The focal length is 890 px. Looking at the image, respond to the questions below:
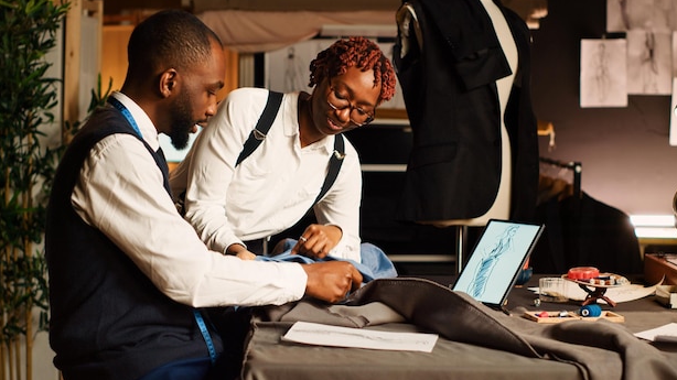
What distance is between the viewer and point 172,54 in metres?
1.63

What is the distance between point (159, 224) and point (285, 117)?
0.88 meters

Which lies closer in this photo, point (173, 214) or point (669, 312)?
point (173, 214)

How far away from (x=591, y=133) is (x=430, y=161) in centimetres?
219

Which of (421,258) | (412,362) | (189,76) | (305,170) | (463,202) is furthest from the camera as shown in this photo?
(421,258)

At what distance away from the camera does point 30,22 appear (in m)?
3.55

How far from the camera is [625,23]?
4.94 meters

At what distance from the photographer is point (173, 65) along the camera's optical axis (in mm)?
1629

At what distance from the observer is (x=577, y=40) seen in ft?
16.4

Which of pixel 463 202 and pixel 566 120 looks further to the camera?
pixel 566 120

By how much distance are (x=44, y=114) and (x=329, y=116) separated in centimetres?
185

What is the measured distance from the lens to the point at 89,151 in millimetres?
1476

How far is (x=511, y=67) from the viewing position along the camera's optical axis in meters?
3.23

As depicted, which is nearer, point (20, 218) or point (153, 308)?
point (153, 308)

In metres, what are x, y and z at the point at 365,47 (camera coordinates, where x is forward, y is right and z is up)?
(2.19, 0.07, 0.35)

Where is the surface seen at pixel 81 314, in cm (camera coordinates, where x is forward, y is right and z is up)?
(149, -43, -21)

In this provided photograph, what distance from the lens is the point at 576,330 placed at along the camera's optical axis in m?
1.49

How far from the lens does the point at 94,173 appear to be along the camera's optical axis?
1465 mm

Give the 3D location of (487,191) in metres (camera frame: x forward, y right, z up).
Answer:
(3.19, 0.54, 0.00)

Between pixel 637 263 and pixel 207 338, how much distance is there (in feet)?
9.78

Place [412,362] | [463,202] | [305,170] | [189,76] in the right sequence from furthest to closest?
[463,202]
[305,170]
[189,76]
[412,362]

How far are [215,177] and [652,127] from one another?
353 centimetres

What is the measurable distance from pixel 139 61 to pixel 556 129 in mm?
3751
